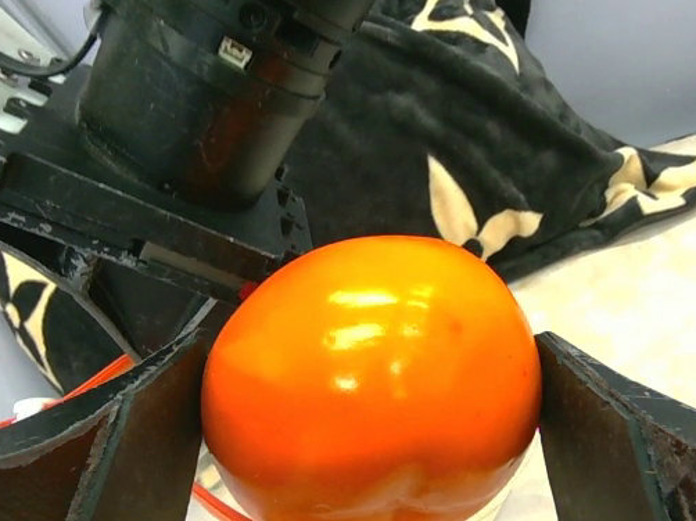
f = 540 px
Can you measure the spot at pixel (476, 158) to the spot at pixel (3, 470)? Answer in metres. 0.448 m
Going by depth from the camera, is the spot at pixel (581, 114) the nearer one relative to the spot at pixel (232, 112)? no
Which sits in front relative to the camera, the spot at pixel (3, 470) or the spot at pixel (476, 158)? the spot at pixel (3, 470)
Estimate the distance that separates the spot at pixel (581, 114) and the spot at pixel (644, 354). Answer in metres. 0.329 m
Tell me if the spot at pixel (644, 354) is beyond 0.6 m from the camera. no
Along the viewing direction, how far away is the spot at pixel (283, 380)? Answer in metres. 0.105 m
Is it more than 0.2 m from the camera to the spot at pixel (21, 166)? no
